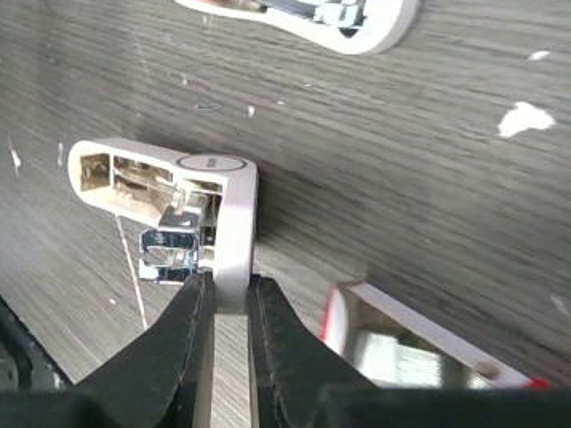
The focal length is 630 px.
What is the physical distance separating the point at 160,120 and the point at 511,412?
7.88 inches

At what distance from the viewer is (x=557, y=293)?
129 mm

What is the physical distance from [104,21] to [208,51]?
6.7cm

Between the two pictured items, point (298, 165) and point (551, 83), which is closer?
point (551, 83)

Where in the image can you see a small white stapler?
(159, 189)

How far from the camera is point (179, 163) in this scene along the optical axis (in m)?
0.180

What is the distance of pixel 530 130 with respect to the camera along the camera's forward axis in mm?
128

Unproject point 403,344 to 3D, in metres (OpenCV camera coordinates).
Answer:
(0.027, 0.030, 0.148)

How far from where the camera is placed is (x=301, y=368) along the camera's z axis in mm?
90

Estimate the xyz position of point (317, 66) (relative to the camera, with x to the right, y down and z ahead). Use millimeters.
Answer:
(8, -39, 165)

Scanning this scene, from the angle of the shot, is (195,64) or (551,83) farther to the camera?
(195,64)

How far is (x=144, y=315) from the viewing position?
0.253m

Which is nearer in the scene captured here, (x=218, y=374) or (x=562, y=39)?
(x=562, y=39)

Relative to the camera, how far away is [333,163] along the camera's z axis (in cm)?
16.6

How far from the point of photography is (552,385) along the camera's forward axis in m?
0.132

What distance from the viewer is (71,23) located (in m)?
0.260

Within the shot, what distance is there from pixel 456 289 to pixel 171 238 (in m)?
0.066

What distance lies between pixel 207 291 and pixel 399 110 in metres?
0.061
